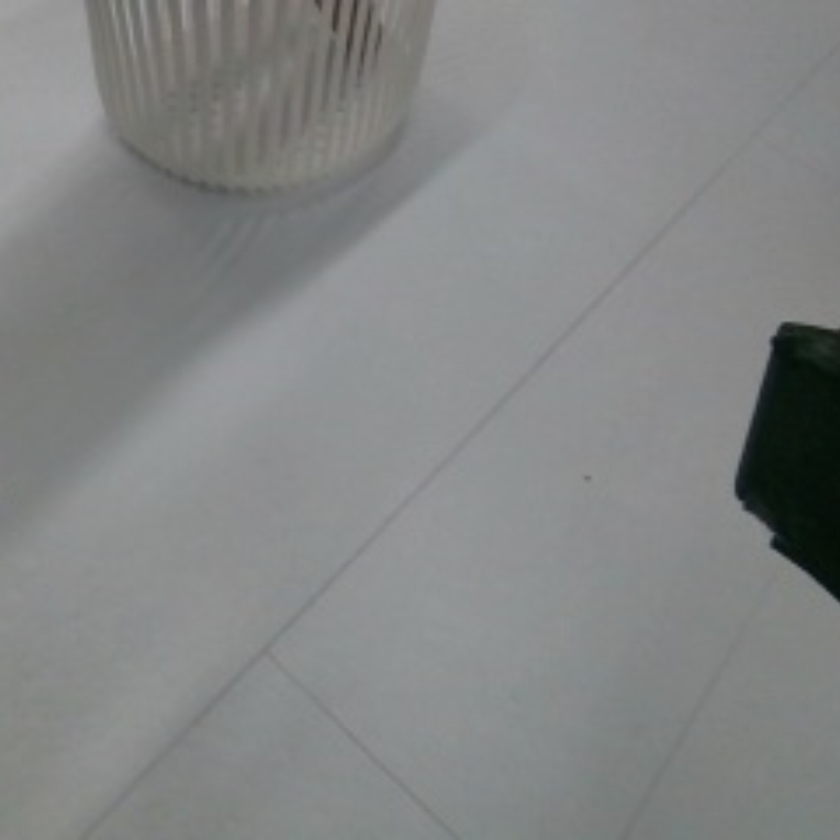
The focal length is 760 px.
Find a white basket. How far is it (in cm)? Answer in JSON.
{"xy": [260, 89], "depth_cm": 23.8}
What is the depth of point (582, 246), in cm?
28.0
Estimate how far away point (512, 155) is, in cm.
30.2
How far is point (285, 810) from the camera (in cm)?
17.5
